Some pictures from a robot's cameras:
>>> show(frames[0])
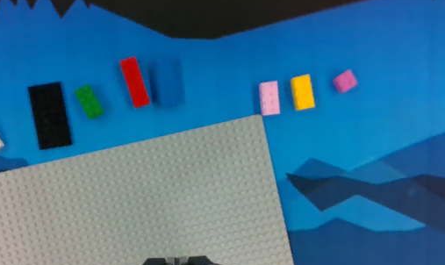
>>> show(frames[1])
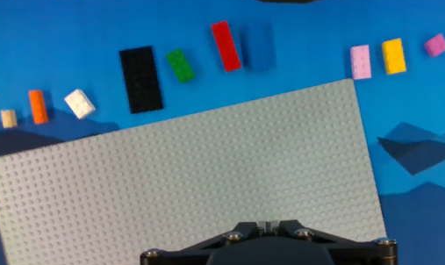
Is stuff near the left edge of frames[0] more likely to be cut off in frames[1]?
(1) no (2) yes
1
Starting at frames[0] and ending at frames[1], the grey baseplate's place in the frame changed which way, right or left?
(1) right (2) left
1
